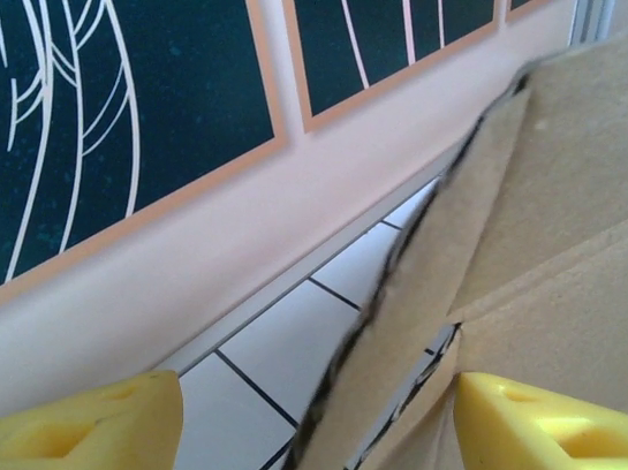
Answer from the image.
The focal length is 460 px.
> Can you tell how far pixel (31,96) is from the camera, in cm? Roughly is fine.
24 cm
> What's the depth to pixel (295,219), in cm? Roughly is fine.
42 cm
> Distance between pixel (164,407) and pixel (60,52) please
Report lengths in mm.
233 mm
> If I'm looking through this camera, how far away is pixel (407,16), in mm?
430 mm
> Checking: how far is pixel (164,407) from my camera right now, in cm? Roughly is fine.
9 cm
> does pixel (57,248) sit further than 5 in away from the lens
Yes
